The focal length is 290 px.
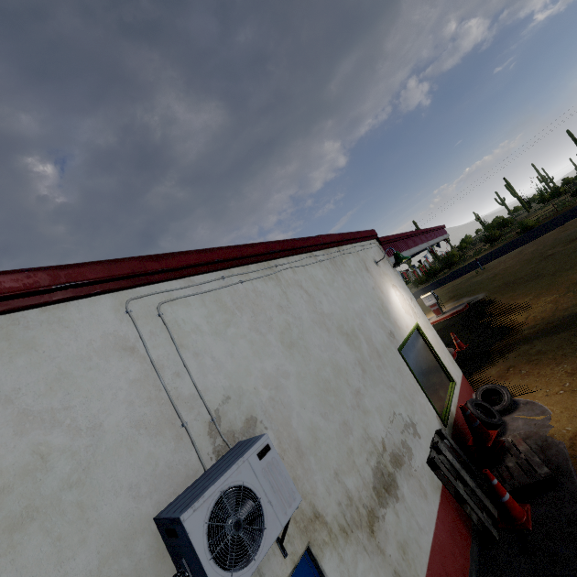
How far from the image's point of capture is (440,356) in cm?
679

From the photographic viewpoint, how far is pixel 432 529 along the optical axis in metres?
3.65

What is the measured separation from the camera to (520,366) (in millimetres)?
7622

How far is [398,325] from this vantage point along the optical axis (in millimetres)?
6037

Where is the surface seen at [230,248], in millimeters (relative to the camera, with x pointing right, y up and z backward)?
(-694, 473, -3501)

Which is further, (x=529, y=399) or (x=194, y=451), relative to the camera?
(x=529, y=399)

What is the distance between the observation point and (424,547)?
3.40 meters

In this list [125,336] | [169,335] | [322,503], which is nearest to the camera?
[125,336]

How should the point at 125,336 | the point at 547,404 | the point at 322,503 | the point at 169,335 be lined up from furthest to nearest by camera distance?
the point at 547,404
the point at 322,503
the point at 169,335
the point at 125,336

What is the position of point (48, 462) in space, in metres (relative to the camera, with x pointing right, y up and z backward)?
(-1.37, -0.99, -1.67)

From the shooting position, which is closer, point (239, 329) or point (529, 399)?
point (239, 329)

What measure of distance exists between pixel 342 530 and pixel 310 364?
160 centimetres

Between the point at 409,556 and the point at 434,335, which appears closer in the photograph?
the point at 409,556

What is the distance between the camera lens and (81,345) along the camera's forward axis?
6.77 ft

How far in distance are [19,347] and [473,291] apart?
22.0 m

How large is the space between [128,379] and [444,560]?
167 inches

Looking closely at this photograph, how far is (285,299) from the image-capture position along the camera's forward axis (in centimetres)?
389

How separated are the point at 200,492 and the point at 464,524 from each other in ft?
14.5

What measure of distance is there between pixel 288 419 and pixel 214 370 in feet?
3.05

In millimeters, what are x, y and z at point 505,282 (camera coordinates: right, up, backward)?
(12468, 330, -16800)

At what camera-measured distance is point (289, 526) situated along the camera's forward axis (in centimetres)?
244

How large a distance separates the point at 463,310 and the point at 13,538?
18561 millimetres

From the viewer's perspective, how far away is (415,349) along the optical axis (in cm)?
616
